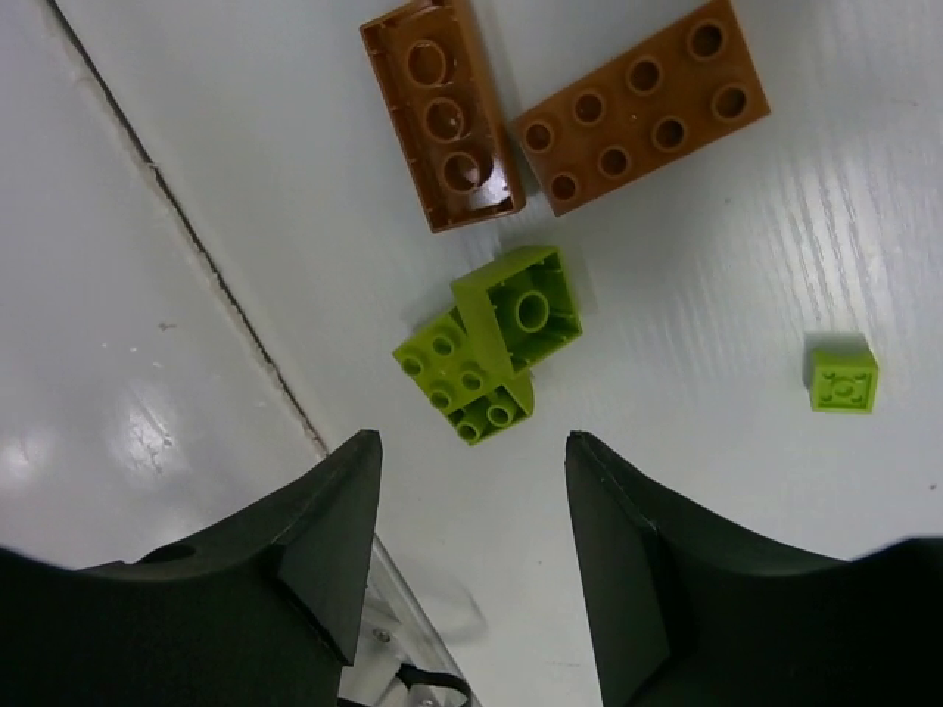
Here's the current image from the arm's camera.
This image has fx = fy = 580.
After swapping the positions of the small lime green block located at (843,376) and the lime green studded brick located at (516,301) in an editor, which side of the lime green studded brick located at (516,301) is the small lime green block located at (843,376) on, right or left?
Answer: Left
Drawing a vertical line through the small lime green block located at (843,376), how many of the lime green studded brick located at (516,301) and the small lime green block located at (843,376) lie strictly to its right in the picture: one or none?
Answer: None
